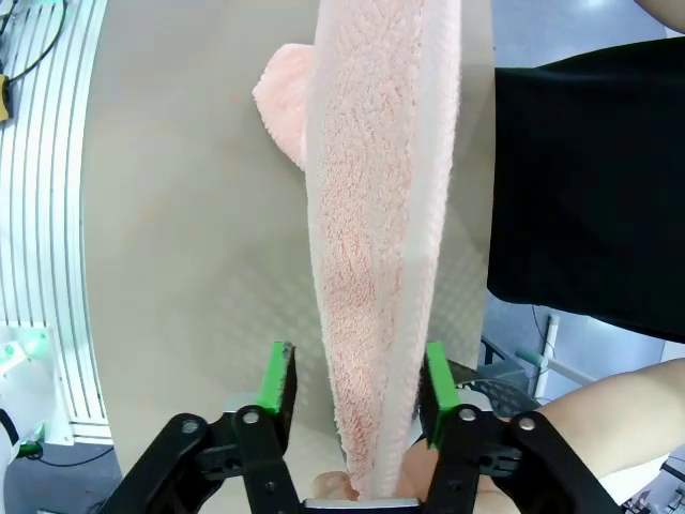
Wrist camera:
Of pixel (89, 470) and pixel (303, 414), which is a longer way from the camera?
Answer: Pixel (89, 470)
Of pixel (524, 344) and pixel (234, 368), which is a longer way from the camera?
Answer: Pixel (524, 344)
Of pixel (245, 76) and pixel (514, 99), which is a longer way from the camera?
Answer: Pixel (514, 99)
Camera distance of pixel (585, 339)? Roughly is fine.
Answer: Roughly 2.00m
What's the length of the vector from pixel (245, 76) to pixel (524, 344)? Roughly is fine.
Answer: Roughly 1.88m
